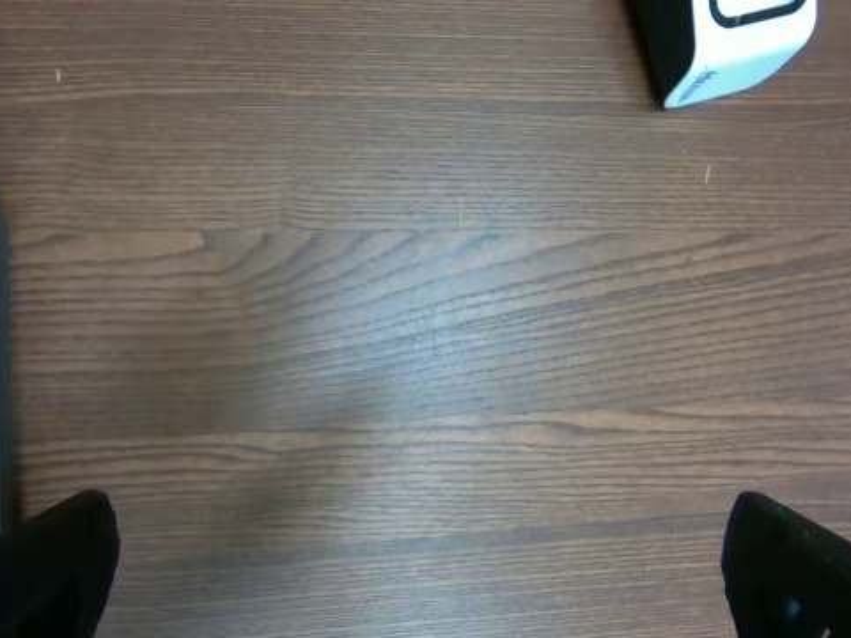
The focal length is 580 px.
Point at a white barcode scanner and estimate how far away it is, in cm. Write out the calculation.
Pixel: (718, 43)
Endpoints: (648, 54), (795, 54)
Span in the image = 795 - 648 = 147 px
Real span ~ 9.1 cm
Depth = focal length * real span / span in the image = 580 * 9.1 / 147 = 35.9 cm
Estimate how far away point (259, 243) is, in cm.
35.5
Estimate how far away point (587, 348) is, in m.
0.383
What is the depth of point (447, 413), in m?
0.365
